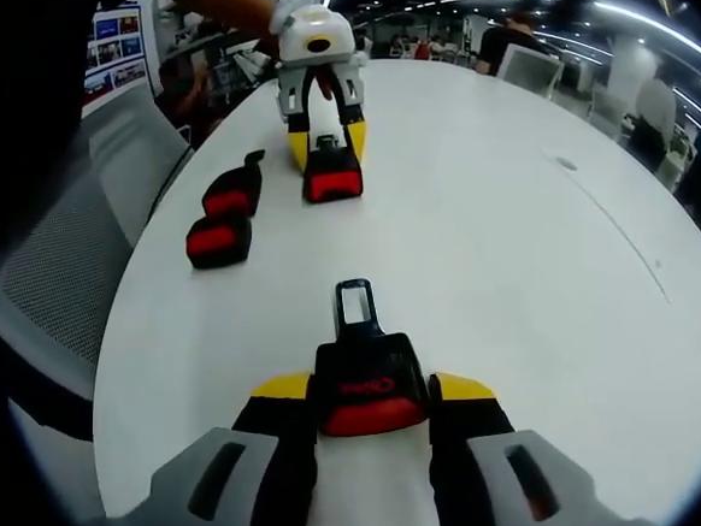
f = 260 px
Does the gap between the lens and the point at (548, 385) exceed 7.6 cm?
Yes
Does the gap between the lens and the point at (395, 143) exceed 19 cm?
Yes
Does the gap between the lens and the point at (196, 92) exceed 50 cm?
Yes
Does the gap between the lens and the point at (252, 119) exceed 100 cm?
No
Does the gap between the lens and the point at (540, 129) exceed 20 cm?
Yes
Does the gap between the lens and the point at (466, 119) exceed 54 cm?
No
